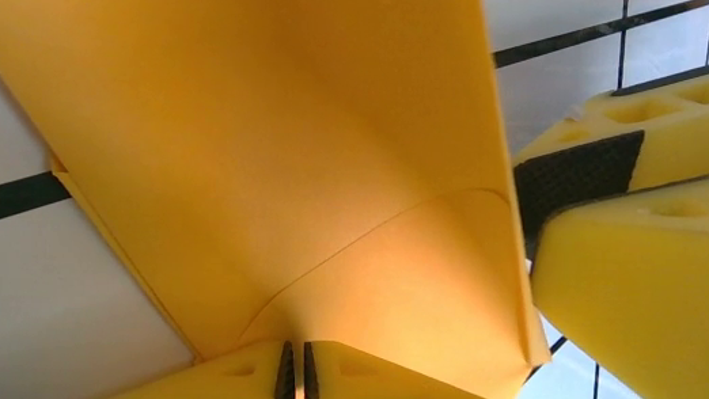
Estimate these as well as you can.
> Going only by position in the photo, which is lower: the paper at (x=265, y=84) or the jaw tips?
the jaw tips
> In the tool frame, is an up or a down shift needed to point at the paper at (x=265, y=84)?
up
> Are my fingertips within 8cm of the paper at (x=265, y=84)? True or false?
true
